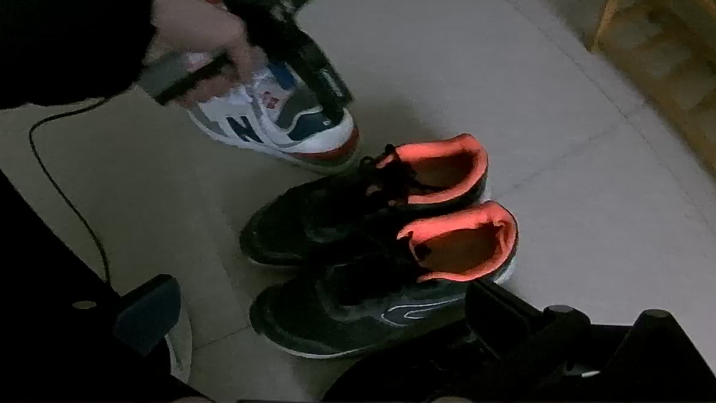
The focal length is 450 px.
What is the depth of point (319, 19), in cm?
74.7
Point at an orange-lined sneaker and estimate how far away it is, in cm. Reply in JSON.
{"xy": [404, 284], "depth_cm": 41.1}
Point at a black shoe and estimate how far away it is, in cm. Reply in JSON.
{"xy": [398, 187], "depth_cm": 45.6}
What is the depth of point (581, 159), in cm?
54.3
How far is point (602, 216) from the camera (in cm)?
49.8
